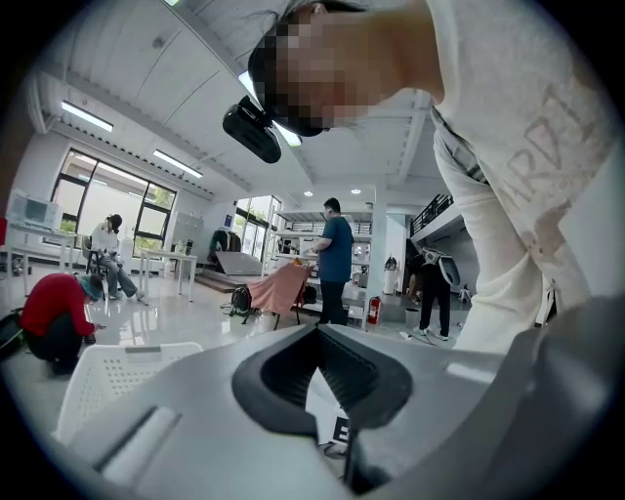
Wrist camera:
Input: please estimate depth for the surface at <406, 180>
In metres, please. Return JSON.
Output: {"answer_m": 2.55}
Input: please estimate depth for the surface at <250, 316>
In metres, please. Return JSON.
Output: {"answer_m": 1.97}
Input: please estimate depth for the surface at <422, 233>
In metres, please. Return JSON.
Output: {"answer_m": 5.82}
